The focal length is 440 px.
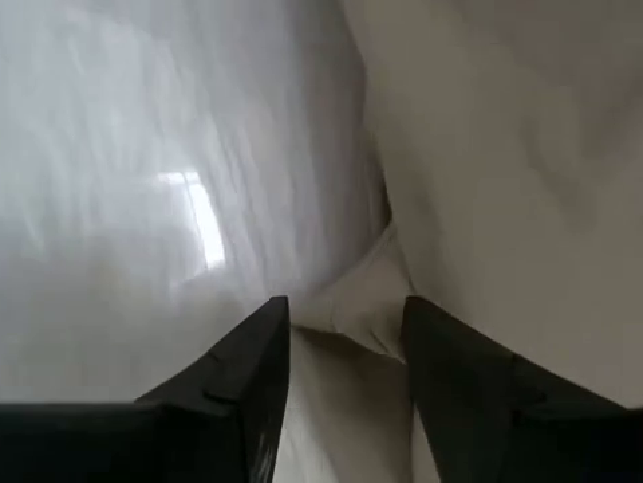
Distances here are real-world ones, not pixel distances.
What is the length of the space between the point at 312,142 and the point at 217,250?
4.8 cm

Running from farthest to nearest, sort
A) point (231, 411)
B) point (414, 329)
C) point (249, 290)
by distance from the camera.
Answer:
point (249, 290), point (414, 329), point (231, 411)

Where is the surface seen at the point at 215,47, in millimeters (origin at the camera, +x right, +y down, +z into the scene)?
(-33, -60, 133)

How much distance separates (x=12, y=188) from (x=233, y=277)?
0.206 ft

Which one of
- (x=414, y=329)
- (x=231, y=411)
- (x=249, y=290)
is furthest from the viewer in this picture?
(x=249, y=290)

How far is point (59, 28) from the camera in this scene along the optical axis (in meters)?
0.12

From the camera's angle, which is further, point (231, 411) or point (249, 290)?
point (249, 290)

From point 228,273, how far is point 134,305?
2.8 centimetres

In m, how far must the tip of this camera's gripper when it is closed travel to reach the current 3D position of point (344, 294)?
0.03

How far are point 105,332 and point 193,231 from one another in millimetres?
36

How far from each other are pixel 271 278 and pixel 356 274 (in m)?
0.03

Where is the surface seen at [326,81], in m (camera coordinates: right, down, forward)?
(0.001, -0.055, 0.148)

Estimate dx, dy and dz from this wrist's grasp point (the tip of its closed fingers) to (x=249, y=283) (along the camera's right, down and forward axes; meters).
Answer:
(-0.029, -0.006, 0.024)

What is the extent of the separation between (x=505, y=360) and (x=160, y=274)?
3.61 inches

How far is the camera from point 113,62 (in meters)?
0.12

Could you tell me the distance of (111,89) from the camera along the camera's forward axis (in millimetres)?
119

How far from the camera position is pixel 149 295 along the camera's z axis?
4.70 inches

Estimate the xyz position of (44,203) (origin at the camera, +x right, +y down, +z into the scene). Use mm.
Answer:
(-73, -10, 110)

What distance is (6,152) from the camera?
0.351 feet

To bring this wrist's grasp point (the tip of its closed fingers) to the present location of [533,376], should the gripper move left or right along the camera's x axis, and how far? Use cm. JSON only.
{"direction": "right", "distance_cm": 2.6}

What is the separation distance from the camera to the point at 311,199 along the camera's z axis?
144 mm

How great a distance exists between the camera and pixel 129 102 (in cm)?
12.1

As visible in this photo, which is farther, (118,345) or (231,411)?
(118,345)

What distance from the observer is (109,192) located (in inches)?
4.61

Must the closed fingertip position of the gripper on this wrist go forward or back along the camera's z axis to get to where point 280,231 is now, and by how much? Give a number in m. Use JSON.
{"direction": "forward", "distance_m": 0.029}

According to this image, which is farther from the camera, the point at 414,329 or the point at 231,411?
the point at 414,329

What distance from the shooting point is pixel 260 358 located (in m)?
0.07
